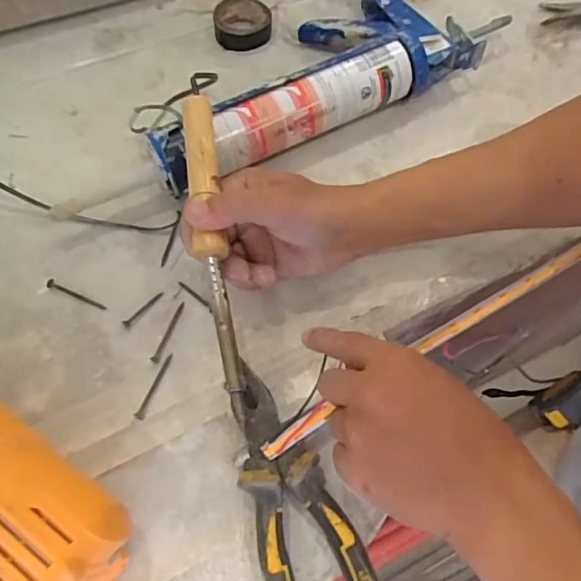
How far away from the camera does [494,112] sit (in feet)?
1.504

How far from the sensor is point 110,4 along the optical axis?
490 millimetres

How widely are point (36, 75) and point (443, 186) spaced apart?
37.2 centimetres

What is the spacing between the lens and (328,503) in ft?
0.961

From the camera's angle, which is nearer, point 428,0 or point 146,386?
point 146,386

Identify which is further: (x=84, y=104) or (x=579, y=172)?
(x=84, y=104)

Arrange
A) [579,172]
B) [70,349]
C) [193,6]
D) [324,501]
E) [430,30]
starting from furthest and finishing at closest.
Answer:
[193,6] > [430,30] > [70,349] > [579,172] > [324,501]

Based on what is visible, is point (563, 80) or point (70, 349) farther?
point (563, 80)

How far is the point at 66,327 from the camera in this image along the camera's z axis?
0.363 metres

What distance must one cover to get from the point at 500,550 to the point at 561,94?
1.349 feet

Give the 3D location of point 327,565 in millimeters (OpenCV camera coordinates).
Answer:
(22, 166, 300)

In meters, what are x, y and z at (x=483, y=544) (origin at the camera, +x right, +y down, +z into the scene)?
(0.086, 0.113, 0.222)

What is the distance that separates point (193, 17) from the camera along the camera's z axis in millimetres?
503

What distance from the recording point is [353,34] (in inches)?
18.42

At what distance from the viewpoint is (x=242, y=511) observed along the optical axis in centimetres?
31.4

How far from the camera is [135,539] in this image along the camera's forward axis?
0.305m

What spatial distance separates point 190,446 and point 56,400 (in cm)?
9.6

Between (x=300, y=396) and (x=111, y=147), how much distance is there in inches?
10.49

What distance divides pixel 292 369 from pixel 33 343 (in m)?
0.183

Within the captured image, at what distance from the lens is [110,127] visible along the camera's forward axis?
0.442m

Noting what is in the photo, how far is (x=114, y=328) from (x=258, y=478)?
0.151 meters

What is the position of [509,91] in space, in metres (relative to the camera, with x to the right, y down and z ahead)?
(0.200, -0.181, 0.470)

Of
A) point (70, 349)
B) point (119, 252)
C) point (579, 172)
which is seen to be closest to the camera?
point (579, 172)
